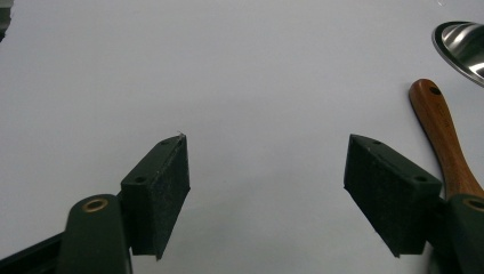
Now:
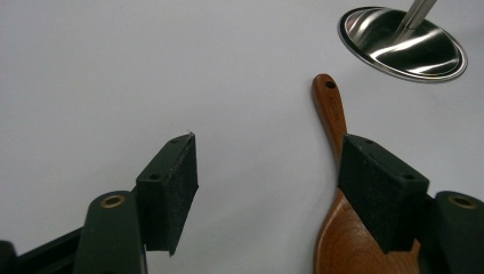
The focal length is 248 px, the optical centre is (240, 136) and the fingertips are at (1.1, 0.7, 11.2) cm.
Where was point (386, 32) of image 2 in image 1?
out of view
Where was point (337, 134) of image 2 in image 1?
[448, 141]
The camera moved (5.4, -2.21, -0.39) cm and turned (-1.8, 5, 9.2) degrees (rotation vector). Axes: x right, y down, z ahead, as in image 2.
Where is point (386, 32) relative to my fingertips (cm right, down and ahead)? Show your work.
In image 1: out of view, so can't triangulate
Depth by eye ≈ 27.7 cm
Right of the camera ≈ 16.5 cm
Down from the camera ≈ -11.8 cm
From the fingertips = (right, down, depth) - fingertips = (16.5, -11.8, 27.7) - (1.1, 0.7, 11.2) = (15.4, -12.5, 16.5) cm
Between the fingers? no
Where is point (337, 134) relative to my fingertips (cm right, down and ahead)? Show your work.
In image 1: (448, 141)
Lens distortion: small
Corrected for the turn = (448, 141) rotated by (1.8, -5, -9.2) degrees = (412, 104)
Parallax in x = 412 - 337 = 75 px
Pixels from centre = 412 - 240 = 172 px
Depth = (focal length · move right - pixels from centre · move ahead) / parallax = (248 · 5.4 - 172 · (-0.39)) / 75 = (1339.2 - (-67.08)) / 75 = 1406.28 / 75 = 18.8 cm
Right of the camera = (x - centre x) · depth / focal length = (337 - 240) · 18.8 / 248 = 7.4 cm
Down from the camera = (y - centre y) · depth / focal length = (134 - 136) · 18.8 / 248 = -0.2 cm
From the fingertips = (right, down, depth) - fingertips = (7.4, -0.2, 18.8) - (1.1, 0.7, 11.2) = (6.3, -0.9, 7.6) cm
Between the fingers? no
